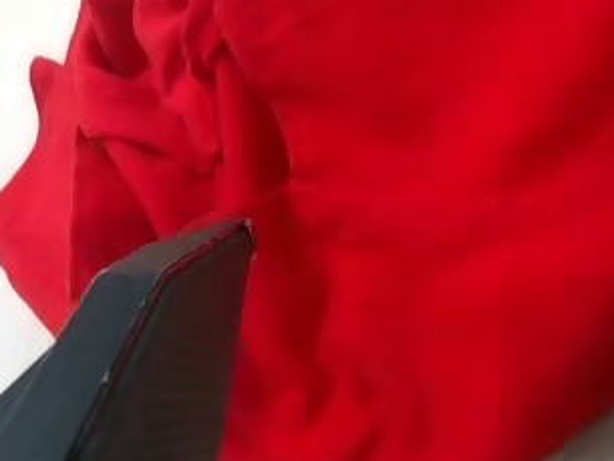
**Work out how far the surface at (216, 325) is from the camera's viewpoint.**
8.9 cm.

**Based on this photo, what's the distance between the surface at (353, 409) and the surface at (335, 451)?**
0.7 cm.

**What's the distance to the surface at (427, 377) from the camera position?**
11.7 cm.

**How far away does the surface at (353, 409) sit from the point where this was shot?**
12.8 cm.

